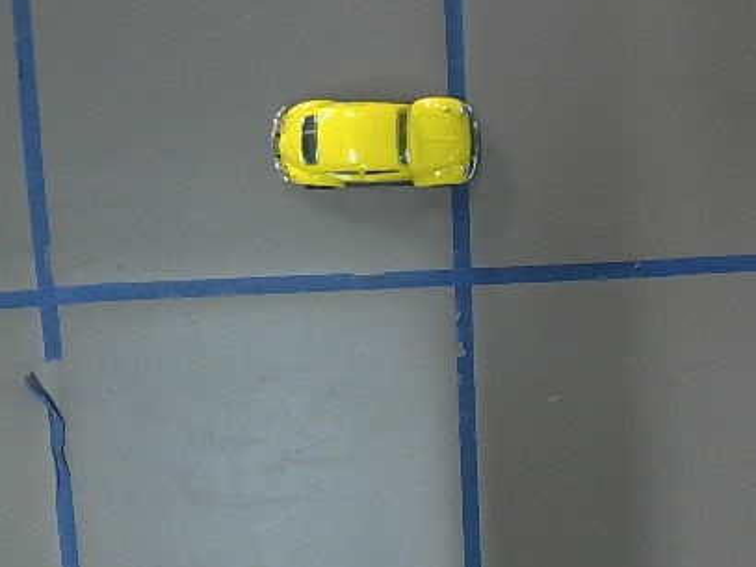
| the yellow beetle car observed depth (m) | 0.46 |
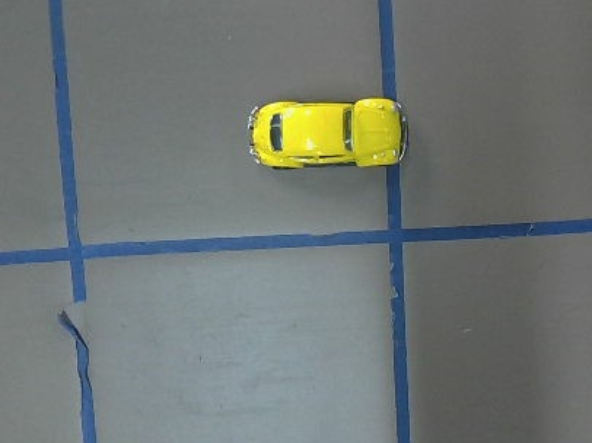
| the yellow beetle car observed depth (m) | 0.47 |
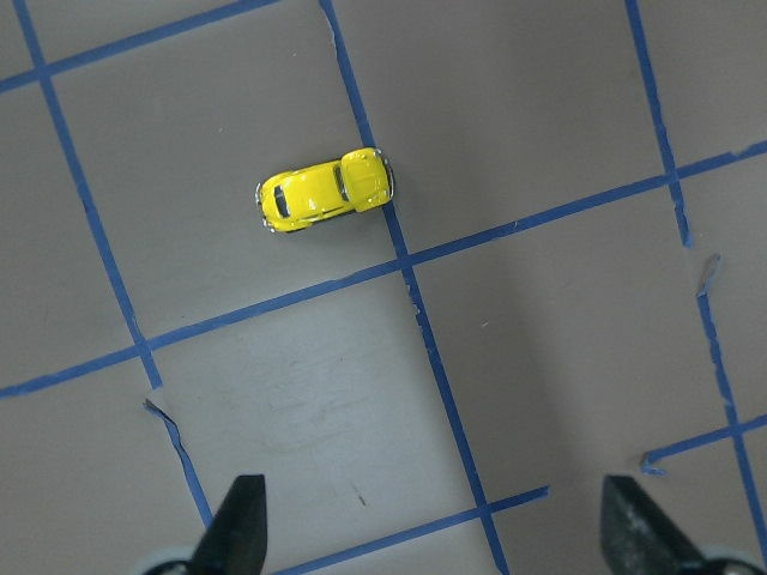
| the yellow beetle car observed depth (m) | 0.44 |
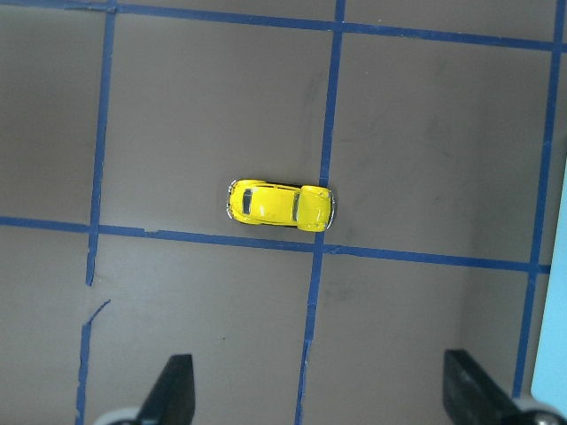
| the yellow beetle car observed depth (m) | 0.41 |
